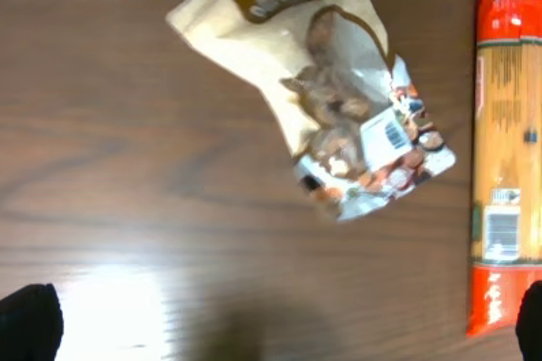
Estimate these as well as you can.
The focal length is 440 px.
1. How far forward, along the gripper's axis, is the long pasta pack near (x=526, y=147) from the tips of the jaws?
25.6 cm
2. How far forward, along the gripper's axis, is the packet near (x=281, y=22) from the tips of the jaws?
25.4 cm
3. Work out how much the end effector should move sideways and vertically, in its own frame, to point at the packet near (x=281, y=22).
Left 0.6 cm, up 2.9 cm
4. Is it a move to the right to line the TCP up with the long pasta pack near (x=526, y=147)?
Yep
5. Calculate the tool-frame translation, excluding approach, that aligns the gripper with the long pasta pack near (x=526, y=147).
Right 19.1 cm, down 6.8 cm
